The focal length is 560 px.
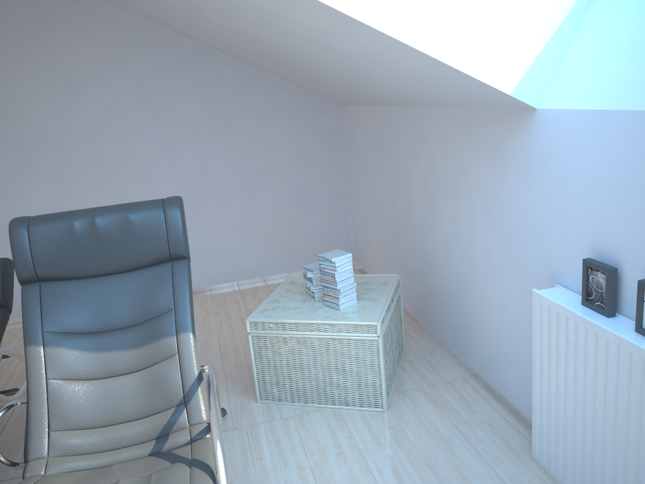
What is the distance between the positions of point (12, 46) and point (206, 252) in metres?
2.20

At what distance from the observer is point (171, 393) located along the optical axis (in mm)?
2290

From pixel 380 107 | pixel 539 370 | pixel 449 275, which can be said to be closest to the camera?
pixel 539 370

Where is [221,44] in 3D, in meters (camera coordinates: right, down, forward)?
(-0.75, -1.46, 4.12)

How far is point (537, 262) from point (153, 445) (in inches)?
69.4

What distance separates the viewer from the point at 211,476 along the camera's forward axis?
174 centimetres

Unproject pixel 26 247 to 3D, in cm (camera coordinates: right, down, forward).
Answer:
(-126, 3, 237)

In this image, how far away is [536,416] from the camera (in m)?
2.39

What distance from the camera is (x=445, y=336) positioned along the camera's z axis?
3537 mm

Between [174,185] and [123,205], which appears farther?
[174,185]

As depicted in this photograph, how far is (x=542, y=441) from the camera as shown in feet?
7.80

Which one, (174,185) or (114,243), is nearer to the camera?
(114,243)

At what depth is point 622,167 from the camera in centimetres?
186

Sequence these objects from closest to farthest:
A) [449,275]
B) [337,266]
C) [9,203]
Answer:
1. [337,266]
2. [449,275]
3. [9,203]

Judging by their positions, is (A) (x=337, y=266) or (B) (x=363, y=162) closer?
(A) (x=337, y=266)

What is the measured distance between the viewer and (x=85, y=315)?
239cm

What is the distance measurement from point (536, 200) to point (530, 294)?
1.46 ft

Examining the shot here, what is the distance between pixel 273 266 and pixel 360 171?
4.00 feet

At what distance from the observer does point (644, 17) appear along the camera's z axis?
1.89 meters

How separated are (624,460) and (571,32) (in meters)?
1.61

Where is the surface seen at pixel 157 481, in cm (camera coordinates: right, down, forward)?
(-52, 76, 176)

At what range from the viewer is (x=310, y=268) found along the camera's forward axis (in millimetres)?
3207

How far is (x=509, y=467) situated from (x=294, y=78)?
318 cm
